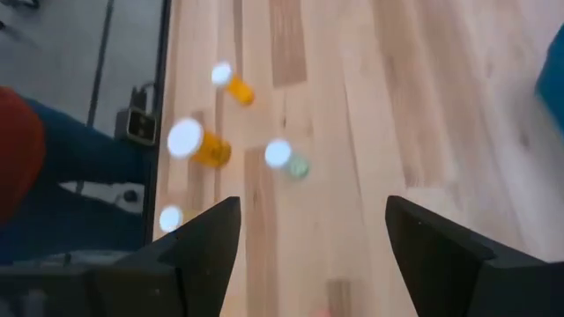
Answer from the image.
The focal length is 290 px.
The correct sideways move for the gripper to line up with the bottle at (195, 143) is to the left.
The answer for where the round white cap at (171, 215) is vertically in the image relative to the bottle is down.
Looking at the round white cap at (171, 215), you'd find the gripper off to the right in this shot.
